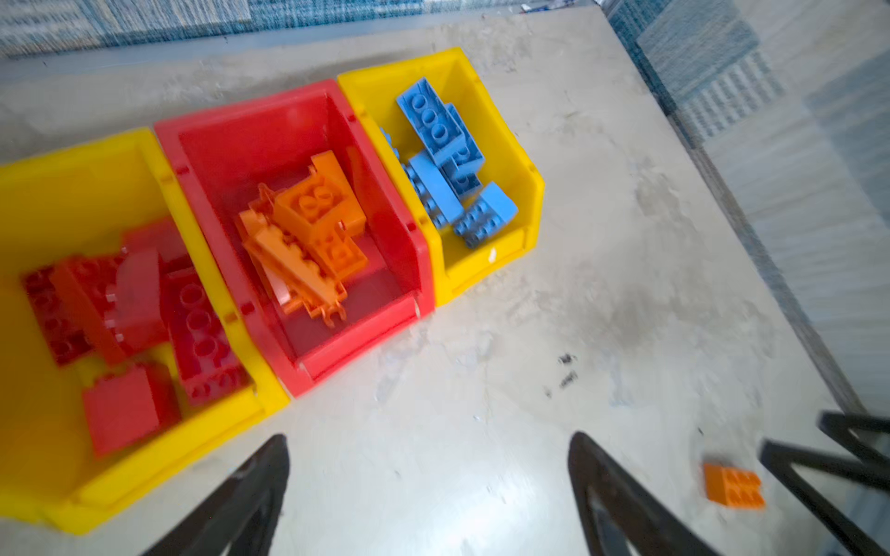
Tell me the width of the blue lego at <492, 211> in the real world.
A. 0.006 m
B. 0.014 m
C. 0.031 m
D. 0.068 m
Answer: C.
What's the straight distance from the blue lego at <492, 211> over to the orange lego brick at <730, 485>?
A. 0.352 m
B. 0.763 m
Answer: A.
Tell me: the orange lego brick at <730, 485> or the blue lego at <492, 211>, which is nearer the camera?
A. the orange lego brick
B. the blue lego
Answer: B.
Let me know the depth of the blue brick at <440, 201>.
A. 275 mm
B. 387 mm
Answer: A.
